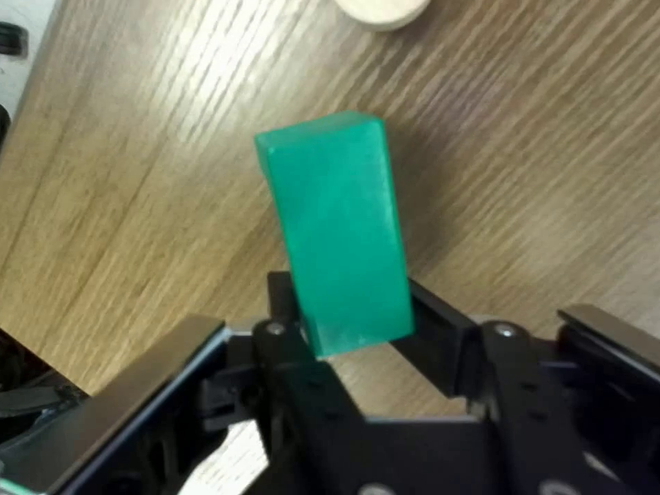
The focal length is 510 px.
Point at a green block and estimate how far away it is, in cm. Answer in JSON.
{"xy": [324, 158], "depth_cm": 12.7}
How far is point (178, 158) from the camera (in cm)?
18.5
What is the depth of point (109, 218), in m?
0.202
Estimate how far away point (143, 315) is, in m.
0.213
